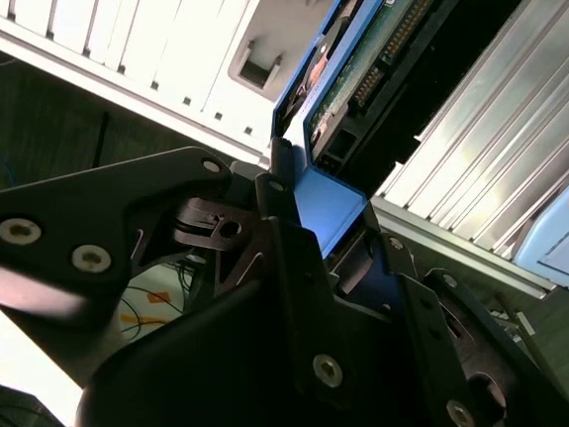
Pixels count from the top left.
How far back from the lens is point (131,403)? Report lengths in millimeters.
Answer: 55 mm
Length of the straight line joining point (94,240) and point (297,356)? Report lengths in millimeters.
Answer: 43 mm
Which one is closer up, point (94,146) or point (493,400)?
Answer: Point (493,400)
